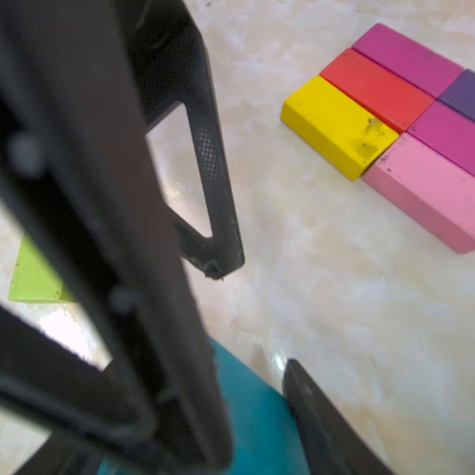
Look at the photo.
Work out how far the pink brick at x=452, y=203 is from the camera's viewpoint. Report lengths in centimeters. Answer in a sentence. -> The z-distance from the camera to the pink brick at x=452, y=203 is 13.2 centimeters.
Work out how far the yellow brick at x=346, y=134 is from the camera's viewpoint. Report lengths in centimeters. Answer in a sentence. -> The z-distance from the camera to the yellow brick at x=346, y=134 is 15.2 centimeters.
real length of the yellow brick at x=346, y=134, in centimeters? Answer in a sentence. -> The actual length of the yellow brick at x=346, y=134 is close to 5.9 centimeters.
